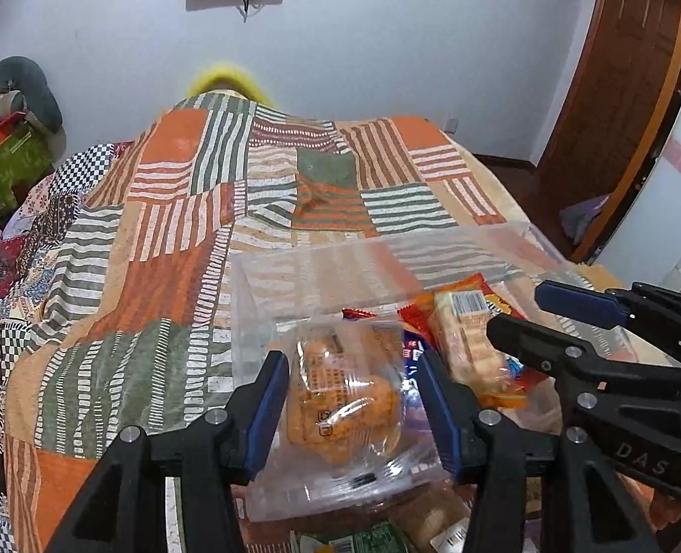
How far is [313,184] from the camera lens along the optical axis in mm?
472

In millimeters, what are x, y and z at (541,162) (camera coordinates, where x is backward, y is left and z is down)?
(-1820, -1487, -862)

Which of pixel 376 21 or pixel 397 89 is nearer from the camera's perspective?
pixel 376 21

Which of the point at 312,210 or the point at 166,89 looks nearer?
the point at 312,210

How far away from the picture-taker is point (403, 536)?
12.0 centimetres

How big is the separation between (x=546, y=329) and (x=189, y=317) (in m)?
0.264

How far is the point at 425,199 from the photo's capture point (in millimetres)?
483

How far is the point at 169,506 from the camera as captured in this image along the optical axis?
0.472 ft

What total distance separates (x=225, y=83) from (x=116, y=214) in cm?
107.5

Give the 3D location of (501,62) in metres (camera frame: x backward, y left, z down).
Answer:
(-1.290, -0.920, -1.267)

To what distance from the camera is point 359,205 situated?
47.5 cm

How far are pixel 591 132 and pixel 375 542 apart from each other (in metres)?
2.243

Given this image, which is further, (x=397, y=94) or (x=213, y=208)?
(x=397, y=94)

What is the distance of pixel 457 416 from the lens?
75mm

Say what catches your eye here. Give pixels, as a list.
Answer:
- clear snack bag (344, 407)

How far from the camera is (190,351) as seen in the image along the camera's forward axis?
0.228 m

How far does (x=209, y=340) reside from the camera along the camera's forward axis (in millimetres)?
240

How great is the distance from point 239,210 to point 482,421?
410 millimetres
